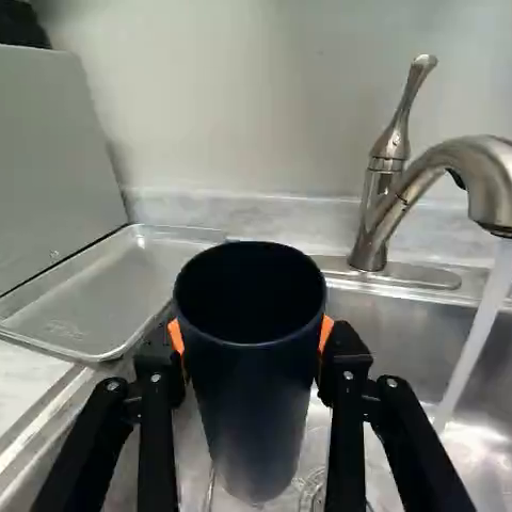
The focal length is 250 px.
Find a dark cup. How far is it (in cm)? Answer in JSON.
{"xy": [248, 298], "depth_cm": 17.6}
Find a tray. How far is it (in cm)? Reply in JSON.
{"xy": [86, 308], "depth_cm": 36.0}
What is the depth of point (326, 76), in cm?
38.1
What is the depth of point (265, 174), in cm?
48.2
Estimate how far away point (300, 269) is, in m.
0.146
